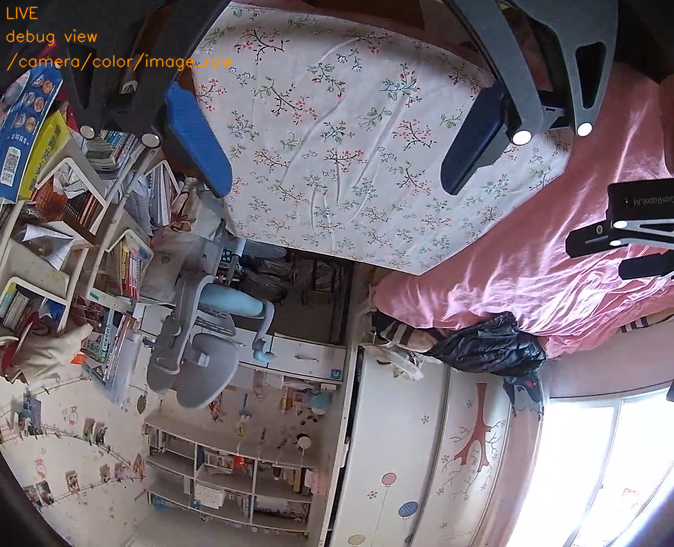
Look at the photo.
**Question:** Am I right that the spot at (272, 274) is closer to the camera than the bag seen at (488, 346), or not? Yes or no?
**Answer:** no

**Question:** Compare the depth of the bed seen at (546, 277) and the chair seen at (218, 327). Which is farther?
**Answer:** the chair

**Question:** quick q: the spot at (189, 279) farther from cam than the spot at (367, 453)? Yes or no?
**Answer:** no

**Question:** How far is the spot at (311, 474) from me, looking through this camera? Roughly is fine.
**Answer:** about 110 cm

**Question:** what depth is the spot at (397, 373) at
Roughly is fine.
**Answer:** about 118 cm

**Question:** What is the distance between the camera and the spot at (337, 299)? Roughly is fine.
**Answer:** about 182 cm

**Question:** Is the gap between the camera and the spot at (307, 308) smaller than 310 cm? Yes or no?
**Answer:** yes

